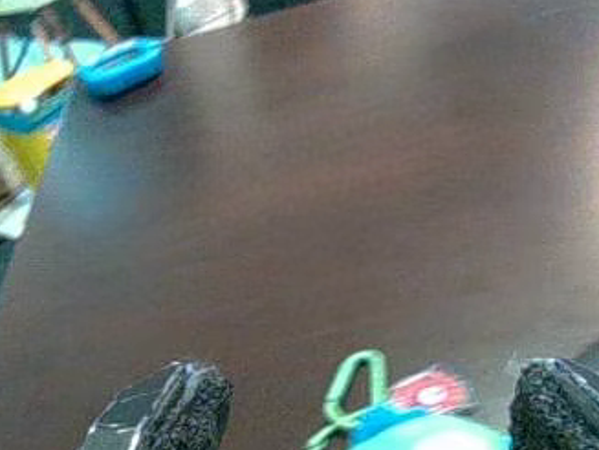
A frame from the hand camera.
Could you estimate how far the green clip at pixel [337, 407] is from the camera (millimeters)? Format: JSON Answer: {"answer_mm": 284}
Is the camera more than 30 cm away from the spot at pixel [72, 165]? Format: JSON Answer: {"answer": true}
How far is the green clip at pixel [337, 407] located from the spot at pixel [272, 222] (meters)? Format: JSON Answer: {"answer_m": 0.149}
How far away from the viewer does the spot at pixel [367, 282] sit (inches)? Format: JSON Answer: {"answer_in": 13.7}
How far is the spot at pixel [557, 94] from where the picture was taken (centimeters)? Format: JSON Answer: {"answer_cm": 44.4}
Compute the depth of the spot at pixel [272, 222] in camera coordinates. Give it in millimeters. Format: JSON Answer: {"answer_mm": 411}
